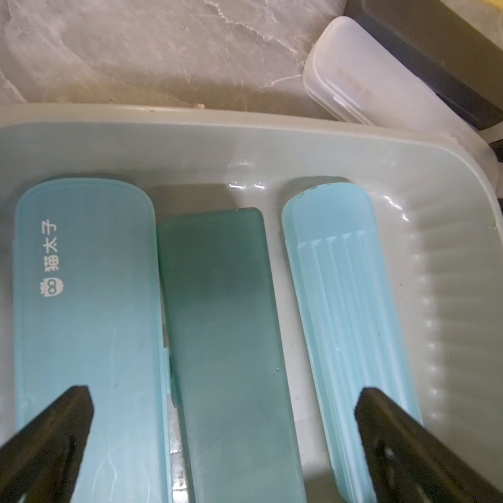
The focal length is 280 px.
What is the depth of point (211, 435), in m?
0.163
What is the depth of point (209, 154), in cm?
17.2
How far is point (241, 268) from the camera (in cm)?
17.8
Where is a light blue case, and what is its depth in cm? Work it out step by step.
Location: (349, 318)
Opposite edges: (308, 352), (400, 332)
Size in pixels = √((400 − 308)² + (352 − 332)²) = 94 px
True size ≈ 7.2 cm
Distance = focal length × true size ÷ size in pixels = 280 × 7.2 ÷ 94 = 21.4 cm
